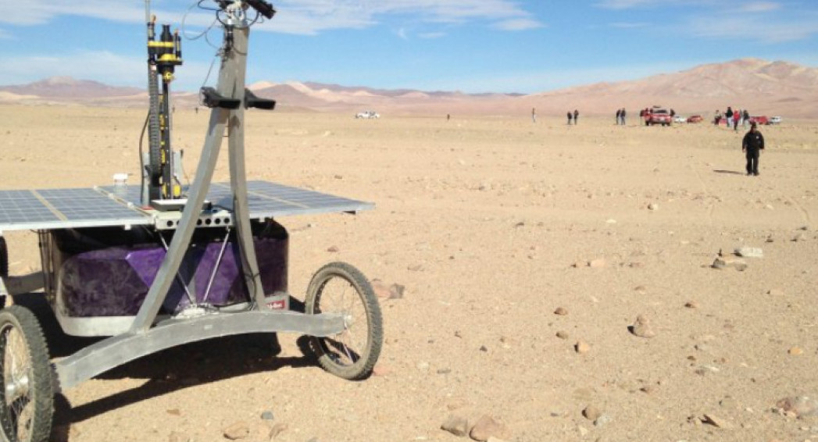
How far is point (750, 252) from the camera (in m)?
8.797
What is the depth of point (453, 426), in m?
4.559
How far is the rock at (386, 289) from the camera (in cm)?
739.1
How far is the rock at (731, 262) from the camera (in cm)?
832.0
